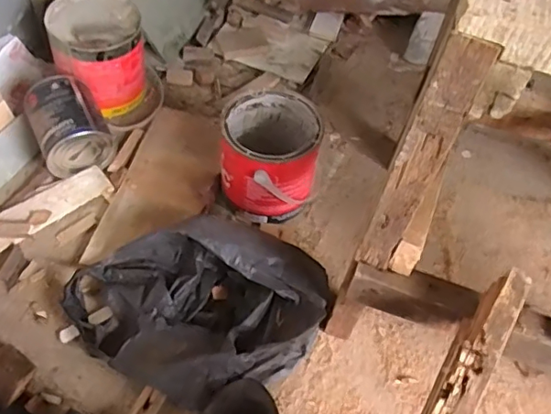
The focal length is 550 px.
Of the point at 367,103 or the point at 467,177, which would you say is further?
the point at 367,103

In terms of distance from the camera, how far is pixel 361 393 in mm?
733

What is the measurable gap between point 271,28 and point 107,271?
2.154ft

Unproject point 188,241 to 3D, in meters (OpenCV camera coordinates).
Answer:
(-0.126, 0.049, 0.787)

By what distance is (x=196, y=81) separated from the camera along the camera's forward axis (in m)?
1.049

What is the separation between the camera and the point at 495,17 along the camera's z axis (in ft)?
1.244

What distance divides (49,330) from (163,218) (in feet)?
0.771

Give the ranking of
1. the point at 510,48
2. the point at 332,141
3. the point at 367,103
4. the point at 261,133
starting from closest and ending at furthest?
1. the point at 510,48
2. the point at 261,133
3. the point at 332,141
4. the point at 367,103

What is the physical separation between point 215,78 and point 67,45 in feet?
0.957

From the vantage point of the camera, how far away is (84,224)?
2.771 ft

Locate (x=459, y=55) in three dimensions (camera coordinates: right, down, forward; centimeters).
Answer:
(13.7, -11.2, 40.4)

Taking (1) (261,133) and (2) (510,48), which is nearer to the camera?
(2) (510,48)

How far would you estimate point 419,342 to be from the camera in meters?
0.777

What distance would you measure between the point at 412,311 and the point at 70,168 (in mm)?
579

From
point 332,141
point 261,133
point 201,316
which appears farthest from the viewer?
point 332,141

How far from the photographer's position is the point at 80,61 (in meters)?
0.867

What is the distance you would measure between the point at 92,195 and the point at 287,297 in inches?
14.46

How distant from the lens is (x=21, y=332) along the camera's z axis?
739 millimetres

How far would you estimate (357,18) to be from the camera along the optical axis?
1190mm

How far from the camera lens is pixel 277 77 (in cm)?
107.7

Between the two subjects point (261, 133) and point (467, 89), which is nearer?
point (467, 89)

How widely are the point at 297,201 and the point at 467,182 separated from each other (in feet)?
1.080

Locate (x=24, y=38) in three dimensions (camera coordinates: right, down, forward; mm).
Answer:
(-464, -312, 1009)
